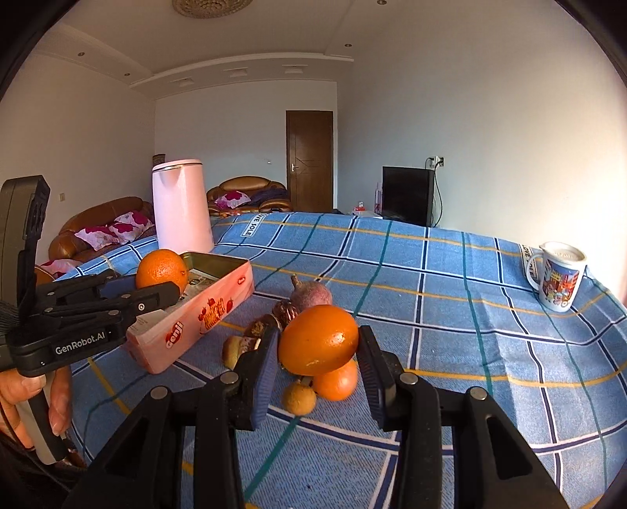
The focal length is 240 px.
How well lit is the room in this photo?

The room is bright enough for the table and the things on it to be seen clearly.

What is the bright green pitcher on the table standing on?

The pitcher is pink, not green; it stands on the tablecloth.

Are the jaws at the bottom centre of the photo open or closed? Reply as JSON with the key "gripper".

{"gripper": "open"}

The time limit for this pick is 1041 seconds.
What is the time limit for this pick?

1041 seconds

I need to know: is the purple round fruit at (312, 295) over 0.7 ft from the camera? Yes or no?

Yes

